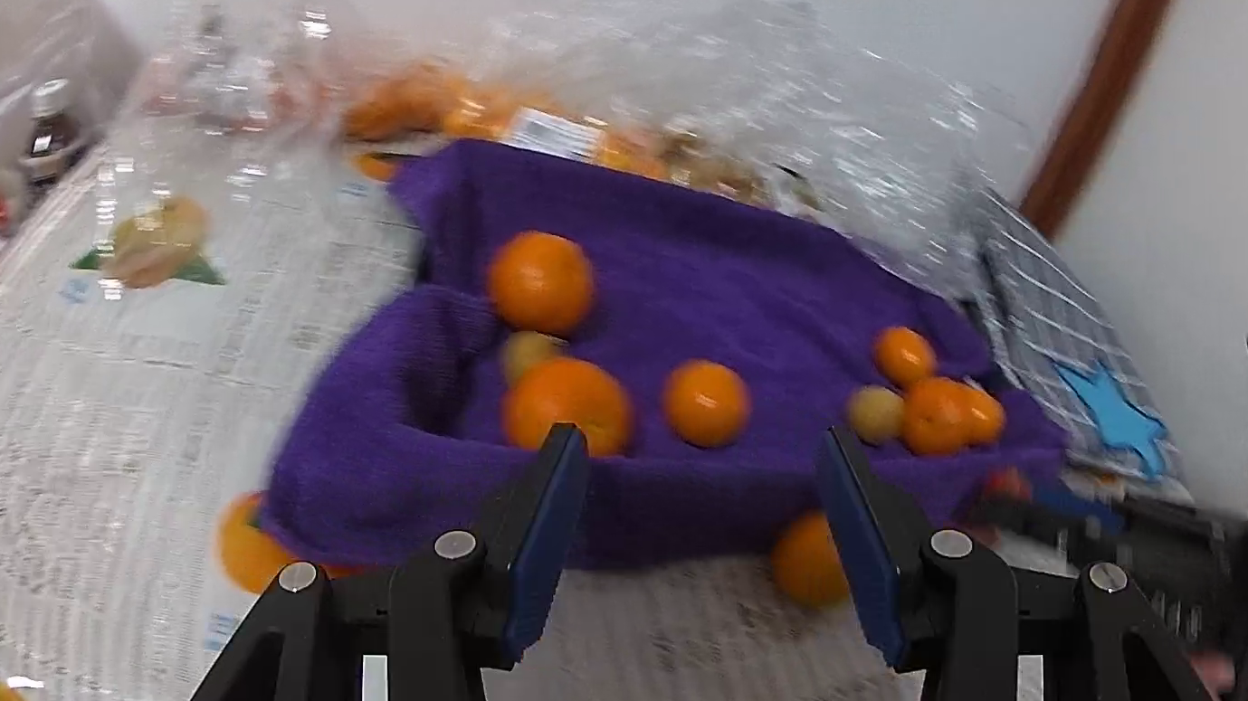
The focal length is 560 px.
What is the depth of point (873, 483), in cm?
9.3
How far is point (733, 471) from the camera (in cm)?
16.7
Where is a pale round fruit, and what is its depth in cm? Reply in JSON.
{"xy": [874, 412], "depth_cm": 24.8}
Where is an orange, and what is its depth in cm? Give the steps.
Location: (703, 400)
Edges: (662, 404), (749, 404)
Span in pixels = 749 - 662 = 87 px
Actual span ≈ 3.3 cm
Distance = focal length × actual span / span in pixels = 560 × 3.3 / 87 = 21.2 cm
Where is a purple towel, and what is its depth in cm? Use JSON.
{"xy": [392, 457], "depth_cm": 12.4}
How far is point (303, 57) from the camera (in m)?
0.229
